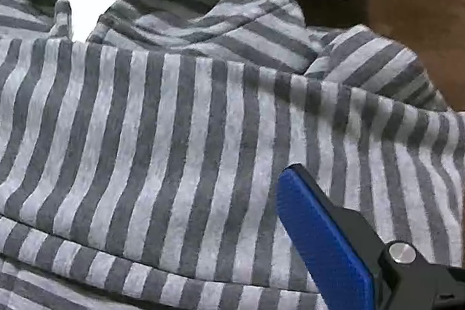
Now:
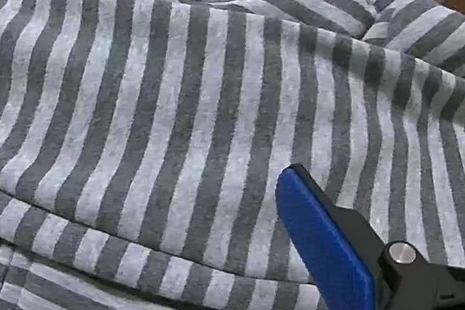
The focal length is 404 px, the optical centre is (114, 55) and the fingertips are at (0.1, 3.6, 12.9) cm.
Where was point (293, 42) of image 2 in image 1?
[238, 81]
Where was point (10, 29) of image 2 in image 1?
out of view
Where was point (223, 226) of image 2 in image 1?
[175, 237]
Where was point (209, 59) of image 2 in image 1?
[164, 98]
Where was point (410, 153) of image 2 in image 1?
[348, 171]
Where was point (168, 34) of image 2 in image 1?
[129, 78]
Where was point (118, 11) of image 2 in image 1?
[88, 59]
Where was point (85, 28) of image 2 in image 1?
[61, 74]
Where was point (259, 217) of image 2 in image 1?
[206, 229]
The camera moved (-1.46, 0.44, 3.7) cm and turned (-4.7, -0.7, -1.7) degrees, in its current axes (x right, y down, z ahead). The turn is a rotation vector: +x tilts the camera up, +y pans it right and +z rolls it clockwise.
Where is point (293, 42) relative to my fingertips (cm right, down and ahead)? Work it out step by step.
Match in image 1: (238, 81)
Lens distortion: too large to triangulate
Depth by eye ≈ 18.0 cm
Right of the camera ≈ 8.6 cm
Down from the camera ≈ -0.6 cm
From the fingertips = (right, down, depth) − fingertips = (8.6, -0.6, 18.0) − (0.1, 3.6, 12.9) = (8.5, -4.2, 5.1) cm
Between the fingers? no
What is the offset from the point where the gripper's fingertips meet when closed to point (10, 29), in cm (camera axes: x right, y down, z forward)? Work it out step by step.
Match in image 1: out of view, so can't triangulate
Depth by eye ≈ 20.5 cm
Right of the camera = (x − centre x) × depth / focal length = (10 − 114) × 20.5 / 404 = -5.3 cm
Down from the camera = (y − centre y) × depth / focal length = (29 − 55) × 20.5 / 404 = -1.3 cm
From the fingertips = (right, down, depth) − fingertips = (-5.3, -1.3, 20.5) − (0.1, 3.6, 12.9) = (-5.4, -4.9, 7.6) cm
Between the fingers? no
